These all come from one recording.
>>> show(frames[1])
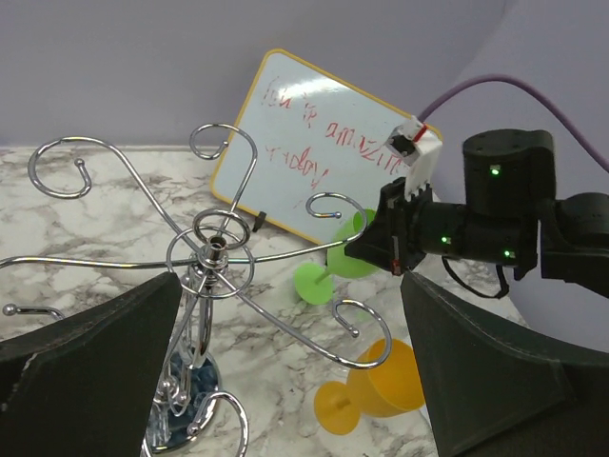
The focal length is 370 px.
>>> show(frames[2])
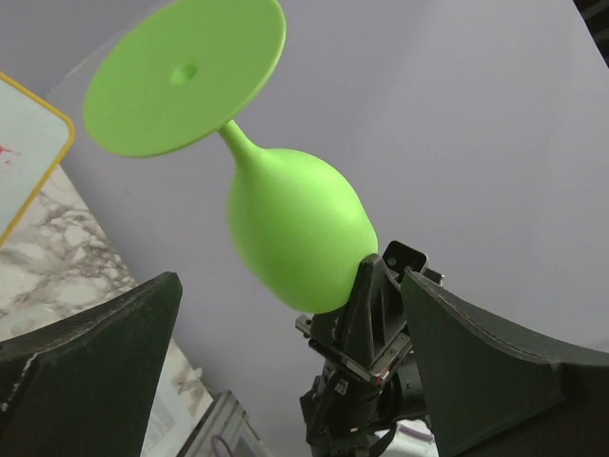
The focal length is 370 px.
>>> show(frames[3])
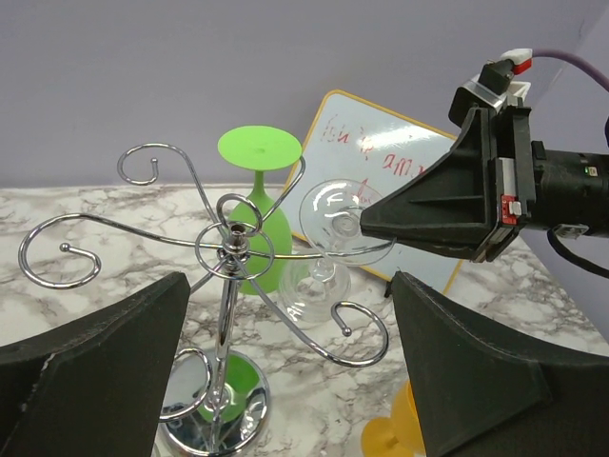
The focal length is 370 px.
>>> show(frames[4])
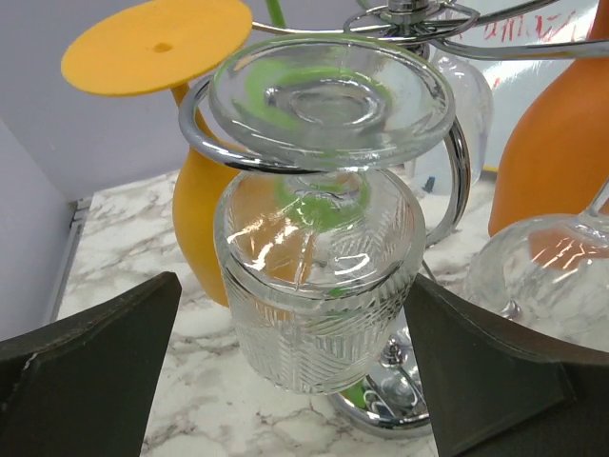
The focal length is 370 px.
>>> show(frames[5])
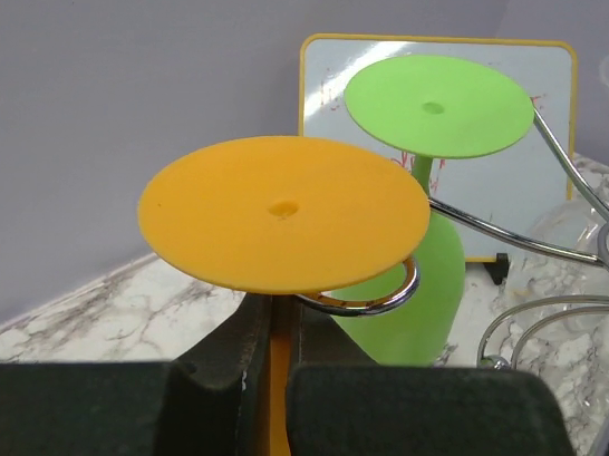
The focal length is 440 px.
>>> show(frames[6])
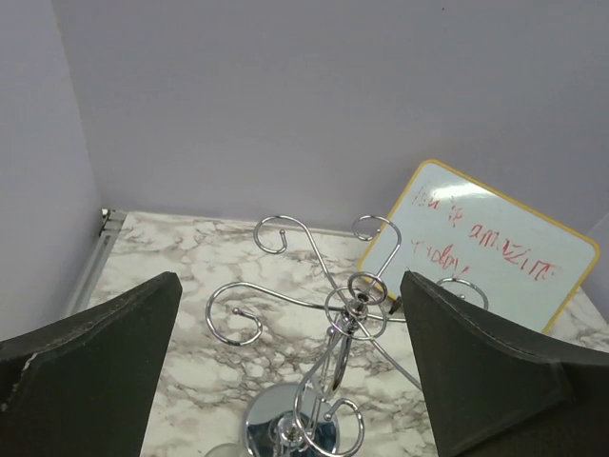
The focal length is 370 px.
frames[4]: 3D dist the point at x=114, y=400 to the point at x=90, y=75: 4 inches
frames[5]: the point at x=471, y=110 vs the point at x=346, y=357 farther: The point at x=471, y=110
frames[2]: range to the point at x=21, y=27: 24 inches
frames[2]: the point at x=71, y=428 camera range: 3 inches
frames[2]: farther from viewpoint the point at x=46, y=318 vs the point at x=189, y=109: The point at x=46, y=318
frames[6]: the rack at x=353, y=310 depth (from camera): 13 inches
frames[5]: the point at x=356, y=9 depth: 23 inches
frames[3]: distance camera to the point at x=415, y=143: 26 inches
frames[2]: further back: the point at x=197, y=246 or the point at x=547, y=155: The point at x=197, y=246
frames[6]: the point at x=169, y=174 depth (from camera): 30 inches
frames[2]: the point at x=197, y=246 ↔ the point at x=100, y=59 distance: 17 inches
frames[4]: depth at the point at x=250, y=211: 5 inches
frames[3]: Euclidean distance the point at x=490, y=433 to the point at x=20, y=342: 4 inches
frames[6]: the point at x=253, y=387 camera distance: 23 inches
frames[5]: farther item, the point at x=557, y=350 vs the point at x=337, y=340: The point at x=557, y=350
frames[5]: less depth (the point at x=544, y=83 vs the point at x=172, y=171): The point at x=172, y=171
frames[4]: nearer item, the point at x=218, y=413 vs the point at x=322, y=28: The point at x=218, y=413
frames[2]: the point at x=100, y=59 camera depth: 30 inches
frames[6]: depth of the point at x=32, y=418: 3 inches
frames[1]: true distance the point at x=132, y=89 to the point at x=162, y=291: 24 inches
